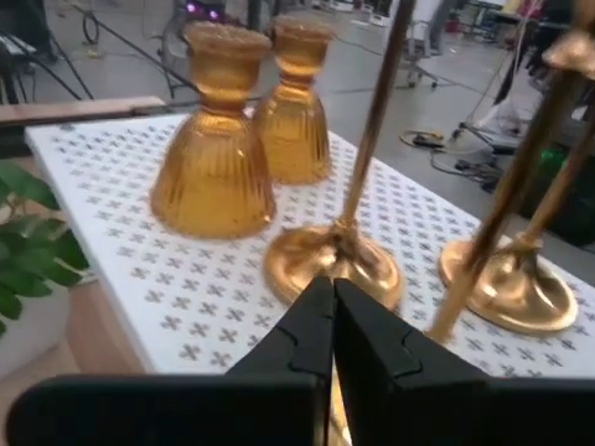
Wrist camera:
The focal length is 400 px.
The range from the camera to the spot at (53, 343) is 0.283m.
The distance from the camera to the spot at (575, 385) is 0.036m.
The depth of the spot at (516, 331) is 0.182m.
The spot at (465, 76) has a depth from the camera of 4.762m.
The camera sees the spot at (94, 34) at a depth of 3.979m.
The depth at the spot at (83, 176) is 0.228m.
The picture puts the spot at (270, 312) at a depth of 0.167m.
